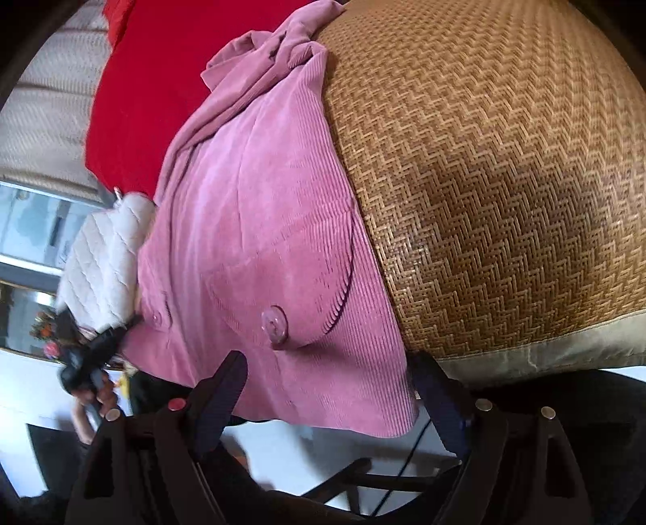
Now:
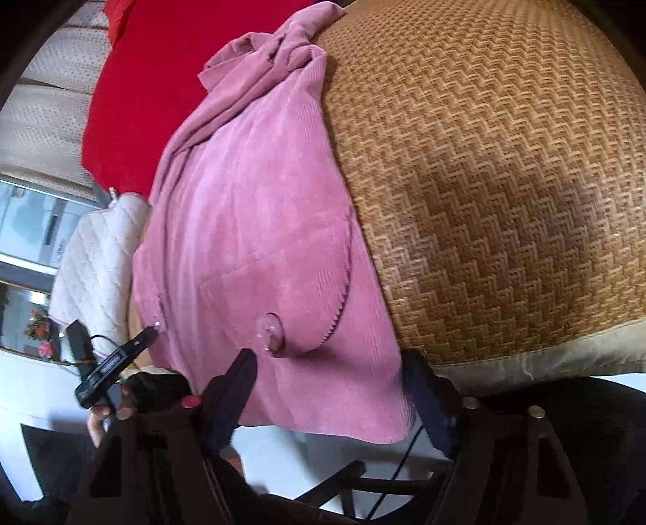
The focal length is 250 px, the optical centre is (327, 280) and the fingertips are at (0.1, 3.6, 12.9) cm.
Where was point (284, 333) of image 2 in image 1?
[287, 326]
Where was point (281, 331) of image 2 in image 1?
[284, 324]
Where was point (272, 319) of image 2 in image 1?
[275, 311]
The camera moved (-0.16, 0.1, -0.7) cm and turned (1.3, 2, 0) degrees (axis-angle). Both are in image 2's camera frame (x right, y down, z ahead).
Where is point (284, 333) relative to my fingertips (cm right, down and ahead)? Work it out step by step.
Same point in image 1: (287, 326)
Lens distortion: small
Corrected for the turn = (287, 326) rotated by (-1.3, -2, 0) degrees = (278, 332)
Disparity in x = 278 - 284 = -6 px, too small to triangulate
Depth by eye ~ 12.1 cm
Right of the camera = (x - centre x) * depth / focal length = (284 - 327) * 12.1 / 250 = -2.1 cm
Down from the camera = (y - centre y) * depth / focal length = (333 - 280) * 12.1 / 250 = 2.6 cm
Offset = (right, down, depth) - fingertips = (-2.1, 2.6, 12.1) - (0.1, 3.6, 12.9) = (-2.2, -1.0, -0.8) cm
Is that point where the fingertips would close? maybe
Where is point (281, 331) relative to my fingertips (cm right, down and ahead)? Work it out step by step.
Same point in image 1: (284, 324)
Lens distortion: small
Corrected for the turn = (284, 324) rotated by (-1.3, -2, 0) degrees = (275, 330)
Disparity in x = 275 - 281 = -6 px, too small to triangulate
Depth by eye ~ 12.2 cm
Right of the camera = (x - centre x) * depth / focal length = (281 - 327) * 12.2 / 250 = -2.2 cm
Down from the camera = (y - centre y) * depth / focal length = (331 - 280) * 12.2 / 250 = 2.5 cm
Offset = (right, down, depth) - fingertips = (-2.2, 2.5, 12.2) - (0.1, 3.6, 12.9) = (-2.3, -1.1, -0.7) cm
Is that point where the fingertips would close? maybe
